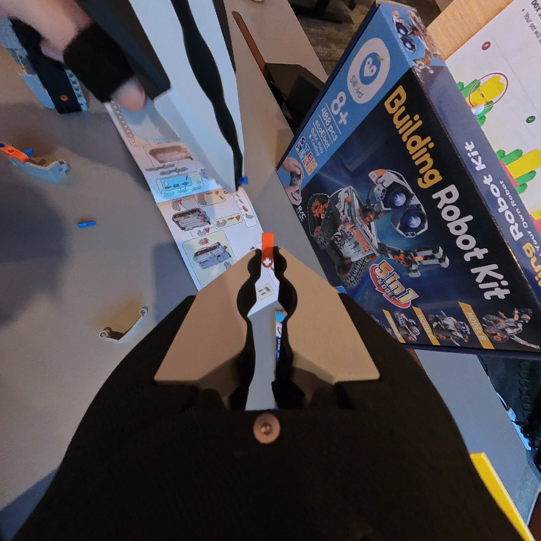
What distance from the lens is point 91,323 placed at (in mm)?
241

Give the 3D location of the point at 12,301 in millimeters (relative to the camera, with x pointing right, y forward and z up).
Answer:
(-251, 221, -30)

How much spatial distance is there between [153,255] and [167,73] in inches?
8.52

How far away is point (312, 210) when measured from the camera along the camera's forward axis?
0.344 meters

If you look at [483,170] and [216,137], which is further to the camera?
[483,170]

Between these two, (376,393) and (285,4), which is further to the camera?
(285,4)

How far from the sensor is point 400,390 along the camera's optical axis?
0.061m

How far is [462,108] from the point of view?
197 mm

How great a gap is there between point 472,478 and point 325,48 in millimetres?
2589

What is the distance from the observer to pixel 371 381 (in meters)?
0.064

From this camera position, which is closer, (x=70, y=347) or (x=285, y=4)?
(x=70, y=347)

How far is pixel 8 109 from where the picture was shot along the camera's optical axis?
0.258 metres

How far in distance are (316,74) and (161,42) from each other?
0.542 meters

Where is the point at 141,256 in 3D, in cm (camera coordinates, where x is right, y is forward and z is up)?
(-15.6, 27.5, 1.7)

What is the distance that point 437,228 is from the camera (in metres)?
0.208

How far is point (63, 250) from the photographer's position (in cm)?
24.6

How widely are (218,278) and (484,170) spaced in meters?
0.231

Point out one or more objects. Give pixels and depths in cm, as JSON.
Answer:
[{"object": "large dark-blue robot kit box", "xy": [410, 204], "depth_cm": 22.1}, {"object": "blue pin", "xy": [86, 224], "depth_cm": 25.6}]
